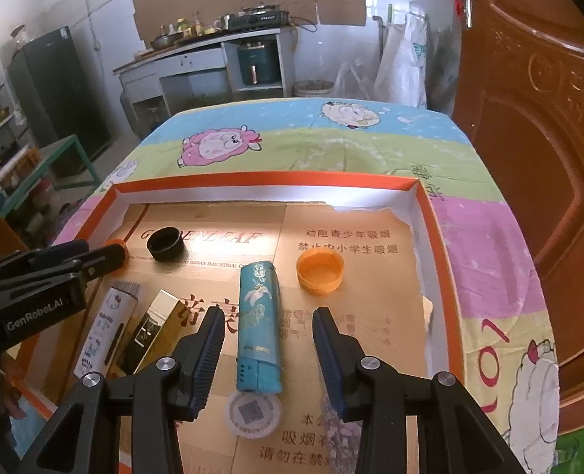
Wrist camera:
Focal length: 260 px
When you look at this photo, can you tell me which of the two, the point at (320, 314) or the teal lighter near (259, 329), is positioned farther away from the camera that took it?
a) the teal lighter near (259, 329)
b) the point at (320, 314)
a
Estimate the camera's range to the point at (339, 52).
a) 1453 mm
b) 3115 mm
a
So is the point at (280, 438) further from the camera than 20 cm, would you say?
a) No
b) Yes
a
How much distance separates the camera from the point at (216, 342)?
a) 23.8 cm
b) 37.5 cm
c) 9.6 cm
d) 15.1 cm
c
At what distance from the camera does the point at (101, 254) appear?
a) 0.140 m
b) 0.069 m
a
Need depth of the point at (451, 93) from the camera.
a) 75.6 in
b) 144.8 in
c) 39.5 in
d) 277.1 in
c
